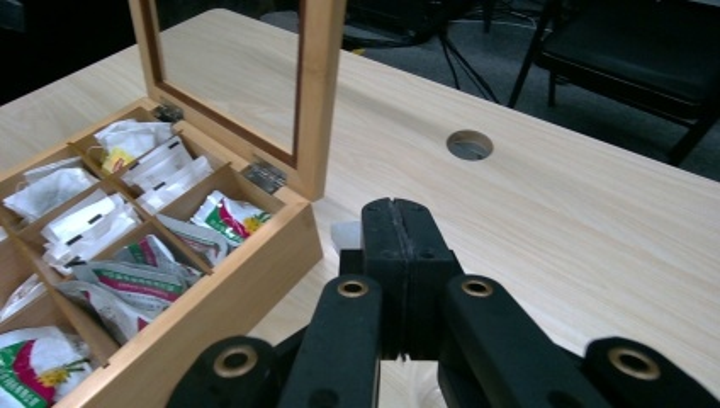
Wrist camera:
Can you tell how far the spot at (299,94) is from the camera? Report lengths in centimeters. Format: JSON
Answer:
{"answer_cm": 23.1}
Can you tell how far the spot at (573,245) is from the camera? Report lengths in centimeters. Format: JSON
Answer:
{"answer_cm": 31.6}
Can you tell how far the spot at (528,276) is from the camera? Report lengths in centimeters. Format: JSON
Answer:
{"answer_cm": 29.9}
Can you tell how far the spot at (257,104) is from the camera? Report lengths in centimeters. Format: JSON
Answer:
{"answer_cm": 46.7}
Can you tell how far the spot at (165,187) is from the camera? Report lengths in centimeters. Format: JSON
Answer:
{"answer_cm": 29.3}
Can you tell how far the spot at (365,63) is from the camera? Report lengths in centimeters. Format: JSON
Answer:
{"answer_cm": 51.9}
